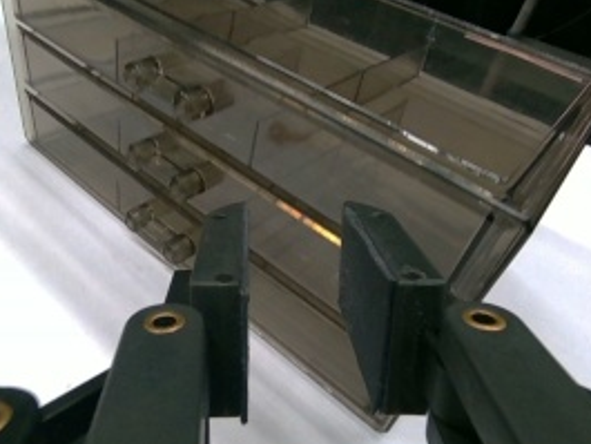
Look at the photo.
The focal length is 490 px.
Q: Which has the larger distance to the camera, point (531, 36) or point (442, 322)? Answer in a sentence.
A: The farther one is point (531, 36).
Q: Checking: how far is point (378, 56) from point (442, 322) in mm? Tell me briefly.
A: Best guess: 206 millimeters.
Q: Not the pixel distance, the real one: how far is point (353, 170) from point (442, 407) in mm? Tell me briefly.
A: 76 millimeters or so.
